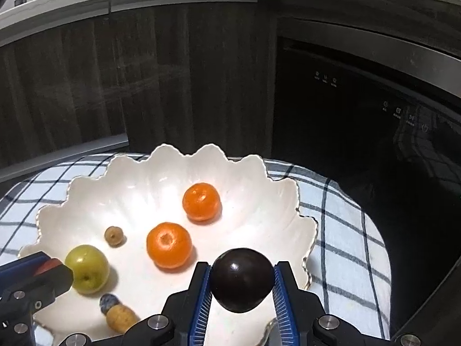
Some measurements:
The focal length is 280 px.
Q1. Sweeping the gripper from the image's left edge toward its right edge, which object does it meet first, the dark plum near 243,279 or the small brown fruit near 114,235? Return JSON.
A1. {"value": "the small brown fruit"}

Q2. Measuring sideways from the small brown fruit near 114,235, which edge of the frame, right or left, could a ruler reach in the shortest distance? Return JSON.
A2. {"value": "left"}

Q3. Rotate the picture so its right edge becomes the top. Is the dark plum near 243,279 now below or above the small yellow fruit near 121,318? Return JSON.
A3. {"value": "above"}

Q4. Starting at the camera, which would the arm touch after the shorter straight move, the green fruit near 87,269 or the dark plum near 243,279? Return JSON.
A4. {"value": "the dark plum"}

